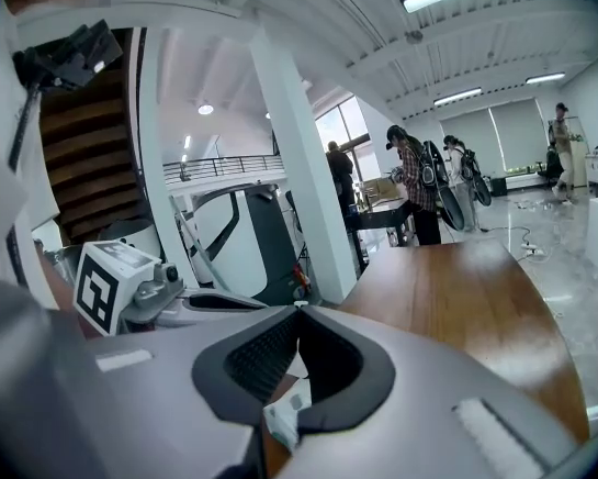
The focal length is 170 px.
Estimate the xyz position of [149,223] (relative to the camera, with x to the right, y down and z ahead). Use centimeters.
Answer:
(-128.1, -11.2, 113.3)

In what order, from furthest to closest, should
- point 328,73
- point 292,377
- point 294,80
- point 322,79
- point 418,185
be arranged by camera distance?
point 322,79 → point 328,73 → point 418,185 → point 294,80 → point 292,377

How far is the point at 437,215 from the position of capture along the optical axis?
135.2 centimetres

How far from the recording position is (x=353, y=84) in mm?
1825

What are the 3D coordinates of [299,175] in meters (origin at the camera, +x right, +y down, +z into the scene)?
(0.000, -0.420, 1.031)

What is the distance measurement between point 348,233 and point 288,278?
732 mm

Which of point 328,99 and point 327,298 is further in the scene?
point 328,99

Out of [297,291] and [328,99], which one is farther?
[328,99]

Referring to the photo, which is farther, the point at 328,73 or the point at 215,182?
the point at 215,182

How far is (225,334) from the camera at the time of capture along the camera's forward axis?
69 mm

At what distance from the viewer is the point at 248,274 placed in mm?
1150

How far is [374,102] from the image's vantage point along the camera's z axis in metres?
2.42

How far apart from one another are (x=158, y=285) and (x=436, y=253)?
0.87m

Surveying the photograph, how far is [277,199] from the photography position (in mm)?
1306

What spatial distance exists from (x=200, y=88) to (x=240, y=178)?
11.396ft

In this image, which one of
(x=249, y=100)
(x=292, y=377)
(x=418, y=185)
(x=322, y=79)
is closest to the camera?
(x=292, y=377)

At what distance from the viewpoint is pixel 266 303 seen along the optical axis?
120.1 cm

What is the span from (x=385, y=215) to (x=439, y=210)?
1.751 ft

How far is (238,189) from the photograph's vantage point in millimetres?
1122

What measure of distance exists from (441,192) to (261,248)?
5.085ft

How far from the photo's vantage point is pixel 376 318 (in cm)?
41.6

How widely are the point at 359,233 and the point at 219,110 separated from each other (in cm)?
674.2

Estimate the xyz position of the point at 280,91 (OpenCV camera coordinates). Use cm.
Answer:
(-12.8, -98.8, 86.4)
